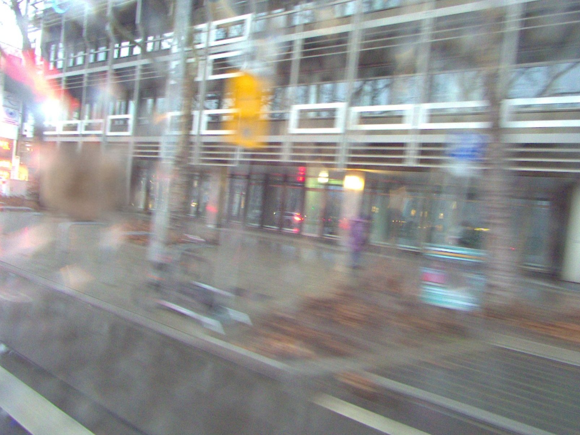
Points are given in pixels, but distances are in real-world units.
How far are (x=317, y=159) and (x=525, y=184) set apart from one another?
25.6ft

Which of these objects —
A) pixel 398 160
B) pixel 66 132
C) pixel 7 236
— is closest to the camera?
pixel 7 236

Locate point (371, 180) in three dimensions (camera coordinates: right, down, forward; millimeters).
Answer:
(3920, -1701, 17201)

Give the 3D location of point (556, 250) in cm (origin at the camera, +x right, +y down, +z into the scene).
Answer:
(998, 118, 1332)

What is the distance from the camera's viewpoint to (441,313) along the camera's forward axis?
6202mm

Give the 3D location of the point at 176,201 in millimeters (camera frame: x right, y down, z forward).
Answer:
(-3767, -501, 11952)

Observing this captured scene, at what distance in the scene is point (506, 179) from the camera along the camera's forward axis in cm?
676

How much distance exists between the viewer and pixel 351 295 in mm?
7222

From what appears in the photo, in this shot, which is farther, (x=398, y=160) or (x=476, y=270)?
(x=398, y=160)

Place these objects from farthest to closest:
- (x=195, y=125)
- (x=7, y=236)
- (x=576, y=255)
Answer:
(x=576, y=255) > (x=7, y=236) > (x=195, y=125)

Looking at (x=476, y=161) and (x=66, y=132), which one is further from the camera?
(x=66, y=132)

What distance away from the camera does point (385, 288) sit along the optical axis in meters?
7.64

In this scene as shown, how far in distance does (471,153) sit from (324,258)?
22.7 feet

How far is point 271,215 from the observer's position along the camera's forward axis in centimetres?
2303

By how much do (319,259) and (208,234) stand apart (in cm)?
392

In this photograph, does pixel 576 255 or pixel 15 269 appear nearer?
pixel 15 269

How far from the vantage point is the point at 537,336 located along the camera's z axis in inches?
218

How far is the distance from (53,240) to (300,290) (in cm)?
730

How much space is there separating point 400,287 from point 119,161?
834 inches

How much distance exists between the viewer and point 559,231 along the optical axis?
13002 millimetres

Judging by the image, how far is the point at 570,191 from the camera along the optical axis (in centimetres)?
1177

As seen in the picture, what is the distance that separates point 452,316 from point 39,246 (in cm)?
943

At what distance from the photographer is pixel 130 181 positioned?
73.1 feet
